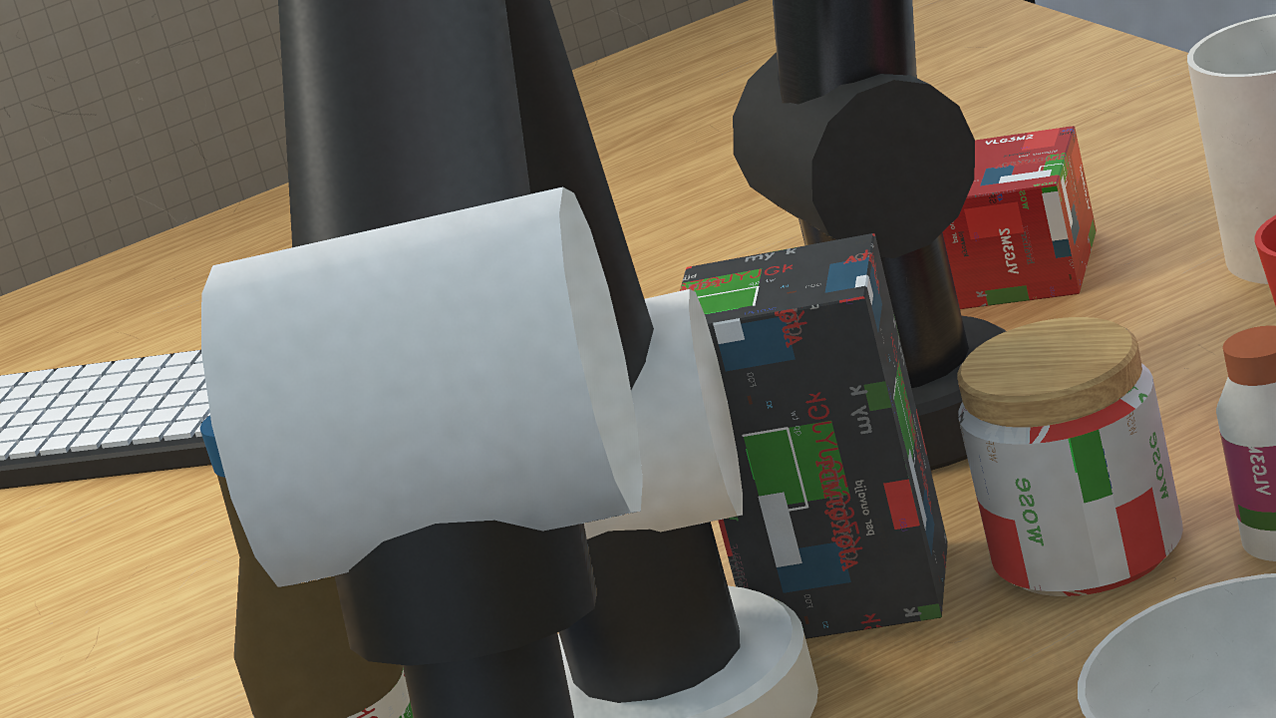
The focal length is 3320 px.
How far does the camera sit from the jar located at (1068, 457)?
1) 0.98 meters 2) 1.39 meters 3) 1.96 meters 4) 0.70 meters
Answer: 2) 1.39 meters
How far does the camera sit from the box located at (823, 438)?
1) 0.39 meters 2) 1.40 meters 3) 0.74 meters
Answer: 2) 1.40 meters
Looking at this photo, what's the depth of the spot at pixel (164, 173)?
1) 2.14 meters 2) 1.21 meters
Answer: 1) 2.14 meters
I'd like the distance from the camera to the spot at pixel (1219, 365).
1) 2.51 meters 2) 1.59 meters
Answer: 2) 1.59 meters
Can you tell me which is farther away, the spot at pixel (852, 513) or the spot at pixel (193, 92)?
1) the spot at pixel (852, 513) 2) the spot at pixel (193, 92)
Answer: 2) the spot at pixel (193, 92)
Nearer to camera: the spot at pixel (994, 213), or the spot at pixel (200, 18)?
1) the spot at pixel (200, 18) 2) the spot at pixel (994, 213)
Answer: 2) the spot at pixel (994, 213)
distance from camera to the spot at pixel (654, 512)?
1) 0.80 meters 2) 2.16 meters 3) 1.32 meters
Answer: 3) 1.32 meters
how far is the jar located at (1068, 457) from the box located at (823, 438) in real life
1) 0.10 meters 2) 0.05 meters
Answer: 1) 0.10 meters
